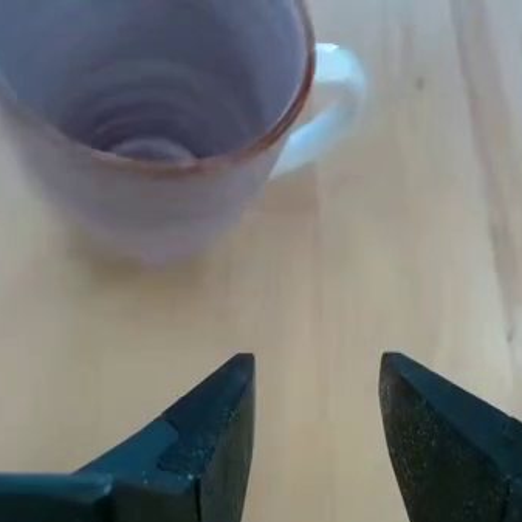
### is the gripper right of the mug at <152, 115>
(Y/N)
Y.

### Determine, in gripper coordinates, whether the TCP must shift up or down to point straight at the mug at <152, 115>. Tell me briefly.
It's up.

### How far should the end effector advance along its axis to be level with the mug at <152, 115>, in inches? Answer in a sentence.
Ignoring sideways offset, the mug at <152, 115> is ahead of the fingertips along the approach axis by 4.4 inches.

